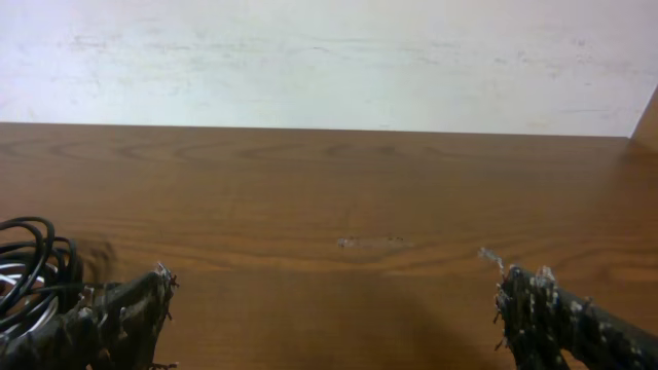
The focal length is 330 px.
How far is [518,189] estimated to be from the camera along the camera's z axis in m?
0.453

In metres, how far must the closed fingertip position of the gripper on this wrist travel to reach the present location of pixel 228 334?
0.205

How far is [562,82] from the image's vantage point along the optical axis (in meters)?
0.564

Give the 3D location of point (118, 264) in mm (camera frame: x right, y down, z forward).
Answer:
(-203, 80, 325)

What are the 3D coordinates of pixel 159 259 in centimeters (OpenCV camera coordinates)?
(-16.6, 7.6, 33.1)

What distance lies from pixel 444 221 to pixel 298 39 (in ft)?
1.188

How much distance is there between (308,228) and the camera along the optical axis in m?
0.377

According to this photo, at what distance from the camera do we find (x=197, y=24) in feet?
1.730

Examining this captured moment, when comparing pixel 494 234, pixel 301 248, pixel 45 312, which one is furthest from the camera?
pixel 494 234

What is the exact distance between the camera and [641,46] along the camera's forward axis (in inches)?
21.07

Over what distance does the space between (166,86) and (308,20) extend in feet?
0.898

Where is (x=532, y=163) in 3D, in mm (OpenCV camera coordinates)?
(322, -30, 518)

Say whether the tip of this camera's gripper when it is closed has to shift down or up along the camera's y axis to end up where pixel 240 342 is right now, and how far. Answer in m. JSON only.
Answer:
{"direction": "down", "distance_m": 0.089}

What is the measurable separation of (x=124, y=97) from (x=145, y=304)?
0.625m

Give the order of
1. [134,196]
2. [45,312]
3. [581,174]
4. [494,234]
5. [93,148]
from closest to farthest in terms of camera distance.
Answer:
[45,312] < [494,234] < [134,196] < [581,174] < [93,148]

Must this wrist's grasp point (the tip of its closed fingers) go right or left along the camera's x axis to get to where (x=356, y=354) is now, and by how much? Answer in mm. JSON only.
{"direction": "right", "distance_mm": 23}

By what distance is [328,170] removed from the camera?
48.7 centimetres

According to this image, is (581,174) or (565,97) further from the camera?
(565,97)

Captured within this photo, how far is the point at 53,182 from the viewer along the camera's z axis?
1.466 feet

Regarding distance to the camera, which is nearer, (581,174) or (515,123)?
(581,174)

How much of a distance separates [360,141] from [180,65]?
33.1cm

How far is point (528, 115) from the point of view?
594 mm

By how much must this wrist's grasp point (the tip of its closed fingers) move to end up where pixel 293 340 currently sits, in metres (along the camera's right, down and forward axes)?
(-0.025, 0.089, 0.166)

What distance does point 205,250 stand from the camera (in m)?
0.344

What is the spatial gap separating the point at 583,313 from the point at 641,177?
59.0 centimetres

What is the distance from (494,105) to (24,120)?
86.5cm
